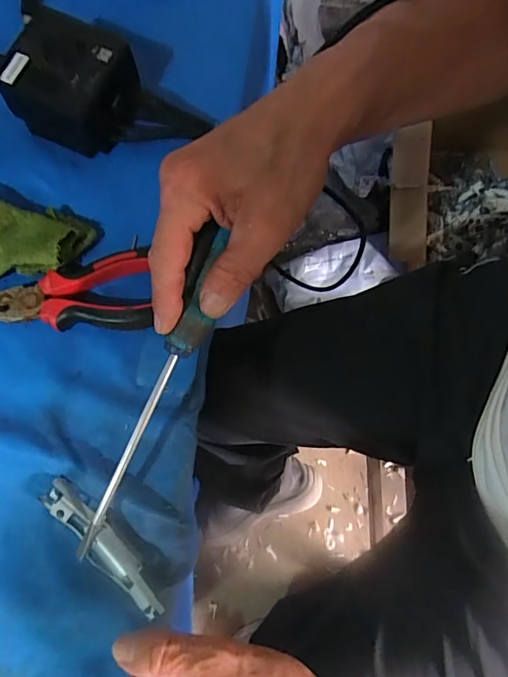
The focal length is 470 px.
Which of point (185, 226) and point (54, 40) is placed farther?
point (54, 40)

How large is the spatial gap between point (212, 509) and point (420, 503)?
466mm

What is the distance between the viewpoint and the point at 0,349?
1.150ft

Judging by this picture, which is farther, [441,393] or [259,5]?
[259,5]

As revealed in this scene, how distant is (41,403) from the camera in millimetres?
334

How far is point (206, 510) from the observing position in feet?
2.662

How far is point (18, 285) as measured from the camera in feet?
1.166

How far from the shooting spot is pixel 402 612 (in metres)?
0.405

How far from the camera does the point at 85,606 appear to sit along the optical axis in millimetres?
282

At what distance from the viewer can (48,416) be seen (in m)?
0.330

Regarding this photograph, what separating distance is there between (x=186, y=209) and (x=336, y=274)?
2.748 feet

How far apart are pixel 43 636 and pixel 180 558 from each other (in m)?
0.098

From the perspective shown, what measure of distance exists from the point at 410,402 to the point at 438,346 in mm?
61

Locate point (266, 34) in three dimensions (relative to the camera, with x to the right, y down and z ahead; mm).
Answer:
(12, -315, 524)

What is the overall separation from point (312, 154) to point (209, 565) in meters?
0.853

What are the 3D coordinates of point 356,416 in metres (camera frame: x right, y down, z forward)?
(0.102, 0.080, 0.464)

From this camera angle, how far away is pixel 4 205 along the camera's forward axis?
356 mm

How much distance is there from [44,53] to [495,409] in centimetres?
44.4

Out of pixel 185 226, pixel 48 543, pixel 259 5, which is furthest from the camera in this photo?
pixel 259 5

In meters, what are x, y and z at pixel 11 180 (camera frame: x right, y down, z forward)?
(-0.192, -0.123, 0.379)

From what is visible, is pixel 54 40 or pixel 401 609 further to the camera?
pixel 401 609

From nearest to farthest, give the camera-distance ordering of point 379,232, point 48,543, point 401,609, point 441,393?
1. point 48,543
2. point 401,609
3. point 441,393
4. point 379,232

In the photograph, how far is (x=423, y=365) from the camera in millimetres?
468
